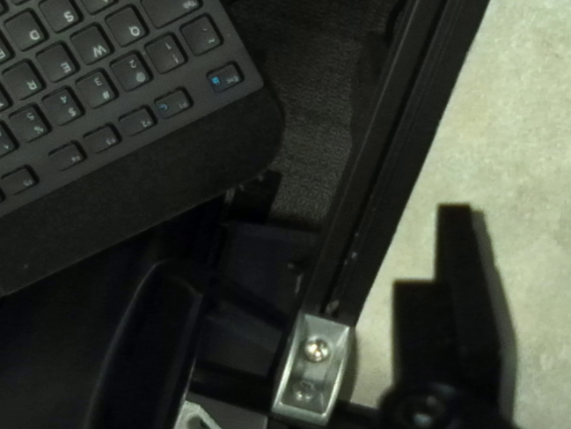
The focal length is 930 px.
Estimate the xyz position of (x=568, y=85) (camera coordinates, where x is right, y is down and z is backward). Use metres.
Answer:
(0.086, -0.039, -0.279)

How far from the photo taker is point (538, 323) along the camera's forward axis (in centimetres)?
31.5

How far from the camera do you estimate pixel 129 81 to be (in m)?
0.453

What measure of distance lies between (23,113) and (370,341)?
230mm

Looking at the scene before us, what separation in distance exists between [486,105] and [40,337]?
2.491 ft

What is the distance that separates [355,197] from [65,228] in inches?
9.55

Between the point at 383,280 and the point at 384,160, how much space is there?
4.2 centimetres

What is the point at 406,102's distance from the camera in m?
0.287

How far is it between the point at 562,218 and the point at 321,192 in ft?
3.234

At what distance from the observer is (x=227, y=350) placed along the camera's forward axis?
0.456m

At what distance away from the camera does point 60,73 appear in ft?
1.492

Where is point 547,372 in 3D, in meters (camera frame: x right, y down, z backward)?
(0.092, 0.055, -0.324)

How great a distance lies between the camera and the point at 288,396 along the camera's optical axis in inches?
12.29

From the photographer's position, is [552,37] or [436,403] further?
[552,37]

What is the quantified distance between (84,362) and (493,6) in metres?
0.744

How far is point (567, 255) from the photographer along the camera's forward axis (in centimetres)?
30.4

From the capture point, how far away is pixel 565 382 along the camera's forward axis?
32.5 cm

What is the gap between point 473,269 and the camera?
0.126 meters

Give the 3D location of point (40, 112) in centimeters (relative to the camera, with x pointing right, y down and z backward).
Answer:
(-11.7, -4.9, -46.3)
